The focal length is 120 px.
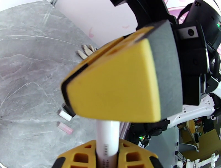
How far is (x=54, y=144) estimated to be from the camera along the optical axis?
226mm

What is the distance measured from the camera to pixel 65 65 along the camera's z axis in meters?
0.359

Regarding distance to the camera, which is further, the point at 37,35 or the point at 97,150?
the point at 37,35

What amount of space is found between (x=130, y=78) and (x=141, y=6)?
9.0 centimetres

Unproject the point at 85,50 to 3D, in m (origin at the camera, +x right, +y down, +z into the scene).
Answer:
(-0.094, -0.147, 0.449)

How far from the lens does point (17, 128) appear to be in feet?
0.596

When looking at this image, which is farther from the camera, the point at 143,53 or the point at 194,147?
the point at 194,147

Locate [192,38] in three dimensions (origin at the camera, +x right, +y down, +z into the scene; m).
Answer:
(0.064, -0.037, 0.063)

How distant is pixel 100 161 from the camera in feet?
0.215

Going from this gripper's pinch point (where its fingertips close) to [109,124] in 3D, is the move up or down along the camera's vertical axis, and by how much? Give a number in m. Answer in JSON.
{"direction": "up", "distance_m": 0.027}

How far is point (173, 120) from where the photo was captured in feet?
0.980

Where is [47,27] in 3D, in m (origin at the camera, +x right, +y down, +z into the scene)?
(-0.247, -0.244, 0.374)

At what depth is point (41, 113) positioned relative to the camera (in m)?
0.243

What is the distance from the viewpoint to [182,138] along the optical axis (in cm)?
171.0

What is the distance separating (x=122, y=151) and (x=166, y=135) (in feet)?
2.198

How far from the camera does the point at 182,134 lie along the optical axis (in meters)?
1.905

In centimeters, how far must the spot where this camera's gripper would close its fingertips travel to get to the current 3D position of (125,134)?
32.7

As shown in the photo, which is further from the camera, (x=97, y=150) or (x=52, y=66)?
(x=52, y=66)

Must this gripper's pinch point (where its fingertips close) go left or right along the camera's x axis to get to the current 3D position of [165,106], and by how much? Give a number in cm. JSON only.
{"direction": "right", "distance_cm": 2.2}

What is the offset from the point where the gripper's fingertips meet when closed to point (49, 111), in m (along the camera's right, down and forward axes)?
(-0.149, 0.012, 0.170)

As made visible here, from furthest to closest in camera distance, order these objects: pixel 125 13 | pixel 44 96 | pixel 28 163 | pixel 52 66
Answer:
pixel 125 13 > pixel 52 66 > pixel 44 96 > pixel 28 163

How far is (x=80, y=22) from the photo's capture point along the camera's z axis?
54.2cm

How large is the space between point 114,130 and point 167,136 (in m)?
0.705

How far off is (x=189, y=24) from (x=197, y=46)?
0.062 ft

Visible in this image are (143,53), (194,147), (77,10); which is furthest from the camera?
(194,147)

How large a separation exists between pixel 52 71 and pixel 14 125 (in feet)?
0.646

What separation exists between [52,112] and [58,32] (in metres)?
0.327
